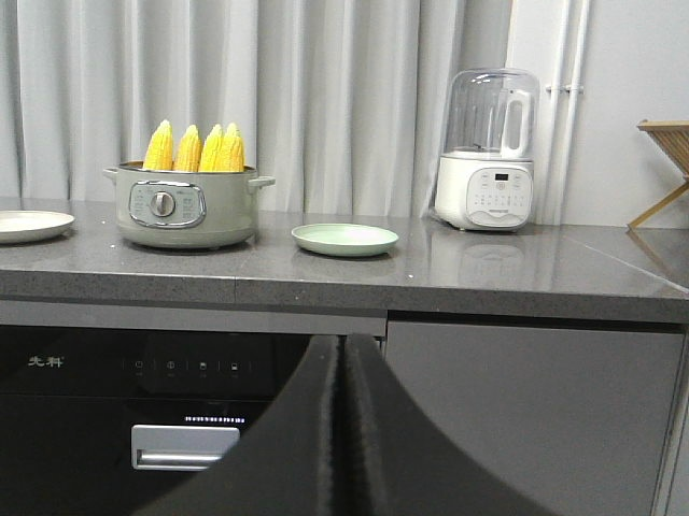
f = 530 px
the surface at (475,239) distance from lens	45 inches
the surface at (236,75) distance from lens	52 inches
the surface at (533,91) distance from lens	46 inches
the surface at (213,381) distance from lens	32 inches
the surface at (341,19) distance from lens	51 inches
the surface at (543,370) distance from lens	32 inches
